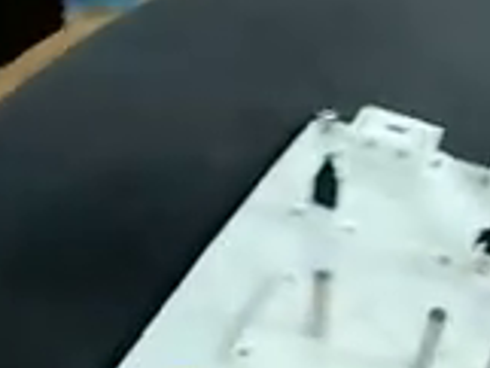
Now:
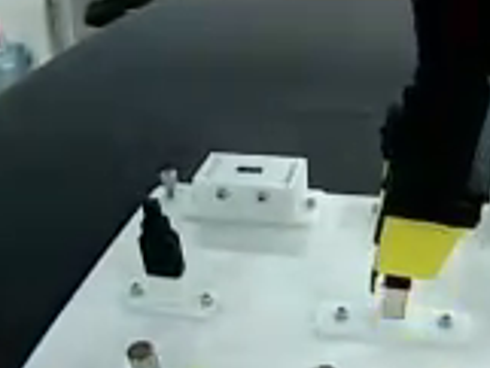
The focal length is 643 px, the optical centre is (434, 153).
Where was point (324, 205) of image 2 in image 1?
[446, 167]
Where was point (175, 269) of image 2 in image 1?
[329, 200]
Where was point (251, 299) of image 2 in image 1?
[382, 234]
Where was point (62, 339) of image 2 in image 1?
[237, 236]
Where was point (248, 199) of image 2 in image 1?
[390, 152]
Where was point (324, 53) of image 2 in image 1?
[462, 10]
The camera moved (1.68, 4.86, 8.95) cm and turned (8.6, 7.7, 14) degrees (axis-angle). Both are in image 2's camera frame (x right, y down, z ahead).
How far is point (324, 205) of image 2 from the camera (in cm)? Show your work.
In image 1: (446, 167)
Lens distortion: small
Corrected for the turn = (446, 167) rotated by (-8.6, -7.7, -14) degrees = (375, 271)
Parallax in y = 271 − 205 = 66 px
Pixels from centre = 271 − 153 = 118 px
Depth = (focal length × move down − pixels from centre × move ahead) / parallax = (643 × 4.86 − 118 × 8.95) / 66 = (3124.98 − 1056.1) / 66 = 2068.88 / 66 = 31.3 cm
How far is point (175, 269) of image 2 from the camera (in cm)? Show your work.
In image 1: (329, 200)
Lens distortion: too large to triangulate
Depth by eye ≈ 23.1 cm
